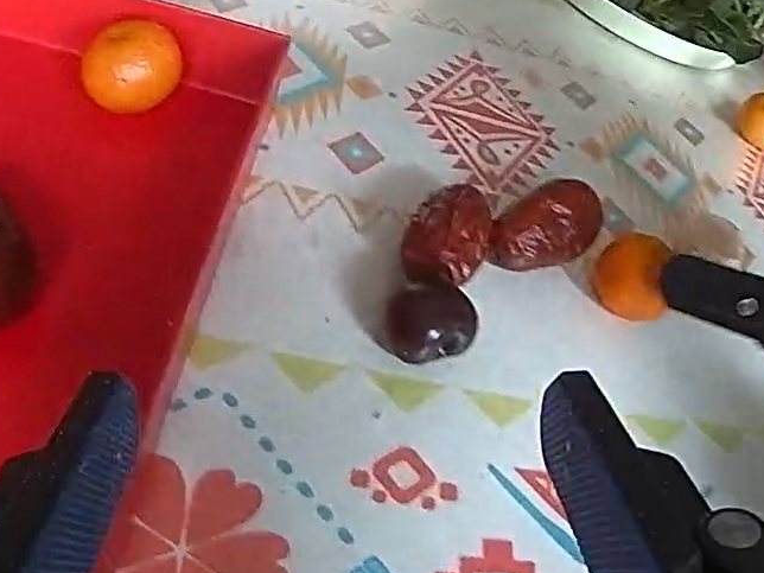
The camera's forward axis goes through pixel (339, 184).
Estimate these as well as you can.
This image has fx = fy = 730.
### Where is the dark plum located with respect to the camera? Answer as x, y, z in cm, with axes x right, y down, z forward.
(2.6, 3.9, 21.1)

